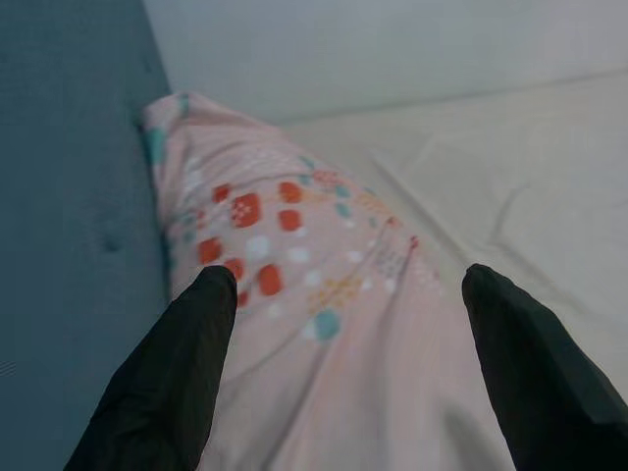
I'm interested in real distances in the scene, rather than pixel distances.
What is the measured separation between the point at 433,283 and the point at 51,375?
35.1 centimetres

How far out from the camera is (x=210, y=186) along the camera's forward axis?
1.424 ft

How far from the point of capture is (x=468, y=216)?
686mm

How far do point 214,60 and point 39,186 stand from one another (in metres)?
0.747

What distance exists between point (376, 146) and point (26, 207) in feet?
2.487

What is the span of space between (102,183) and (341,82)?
2.528 ft

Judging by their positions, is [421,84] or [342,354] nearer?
[342,354]

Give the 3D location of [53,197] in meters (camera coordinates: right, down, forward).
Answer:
(-0.129, -0.019, 0.196)

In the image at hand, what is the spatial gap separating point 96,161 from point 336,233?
0.777 ft

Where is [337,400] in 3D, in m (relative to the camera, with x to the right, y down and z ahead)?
(0.014, 0.112, 0.275)

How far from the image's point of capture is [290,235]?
404mm

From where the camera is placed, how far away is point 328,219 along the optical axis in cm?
44.3

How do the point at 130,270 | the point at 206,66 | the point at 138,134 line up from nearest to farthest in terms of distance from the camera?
1. the point at 130,270
2. the point at 138,134
3. the point at 206,66

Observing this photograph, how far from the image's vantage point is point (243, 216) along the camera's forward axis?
41.1cm

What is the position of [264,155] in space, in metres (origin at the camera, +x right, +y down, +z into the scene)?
(-0.062, -0.098, 0.481)

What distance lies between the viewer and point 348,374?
29.2 cm

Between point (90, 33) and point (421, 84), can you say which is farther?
point (421, 84)

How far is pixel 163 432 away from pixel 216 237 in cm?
34.4

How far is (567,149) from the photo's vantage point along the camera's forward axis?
837 mm

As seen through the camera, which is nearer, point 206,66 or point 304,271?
point 304,271

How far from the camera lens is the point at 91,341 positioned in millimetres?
202

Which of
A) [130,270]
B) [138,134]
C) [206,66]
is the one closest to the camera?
[130,270]

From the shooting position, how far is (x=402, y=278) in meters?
0.409
